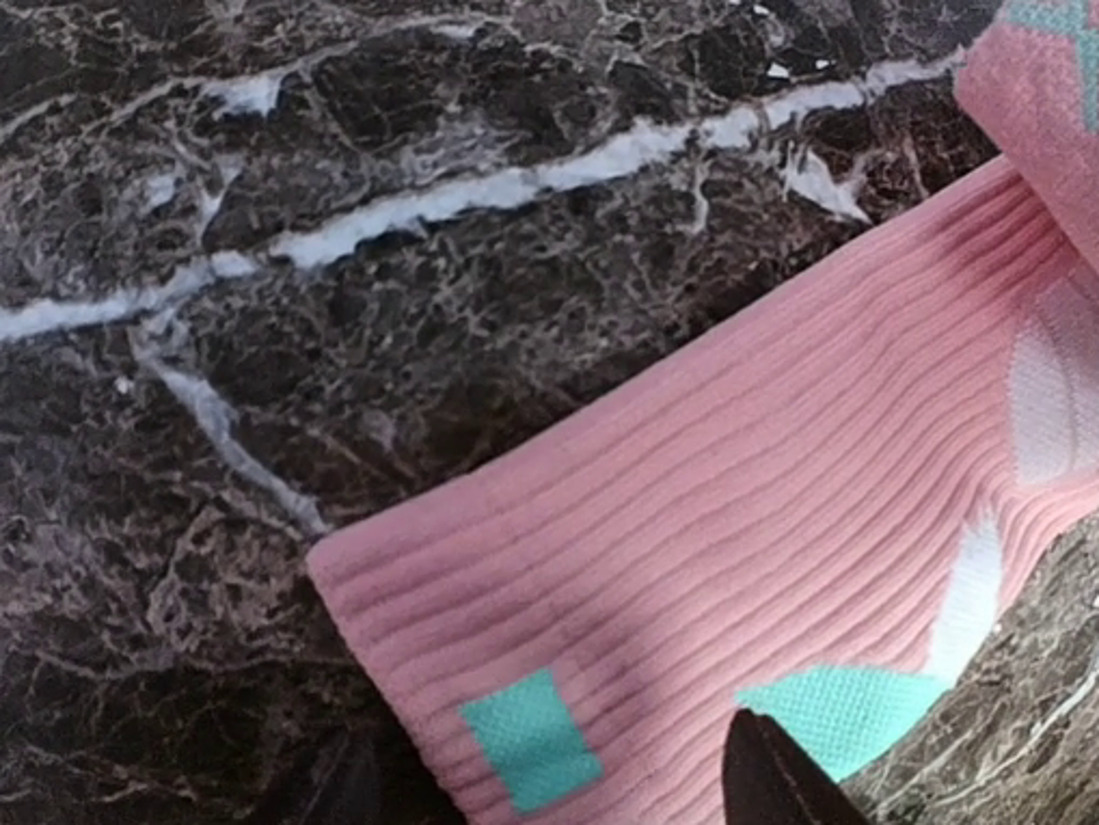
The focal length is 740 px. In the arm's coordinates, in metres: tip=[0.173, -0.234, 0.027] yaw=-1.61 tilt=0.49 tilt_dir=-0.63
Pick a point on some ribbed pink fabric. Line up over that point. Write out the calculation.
Ribbed pink fabric: pixel (741, 523)
Going straight down, the gripper lands at: (535, 728)
Gap right in the image ~ 0.033 m
Gap up in the image ~ 0.027 m
Image right, in the arm's axes = (cos(yaw), sin(yaw)) = (cos(-1.61), sin(-1.61)) = (-0.039, -0.999)
Image up, in the arm's axes = (-sin(yaw), cos(yaw)) = (0.999, -0.039)
Move = gap right * image right + gap up * image up = 0.033 * (-0.039, -0.999) + 0.027 * (0.999, -0.039) = (0.026, -0.034) m
New position = tip + move = (0.173, -0.234) + (0.026, -0.034) = (0.199, -0.268) m
Distance to move = sqrt(0.026**2 + (-0.034)**2) = 0.043 m
Already lined up (within 0.02 m)? 0.043 >= 0.02, so no
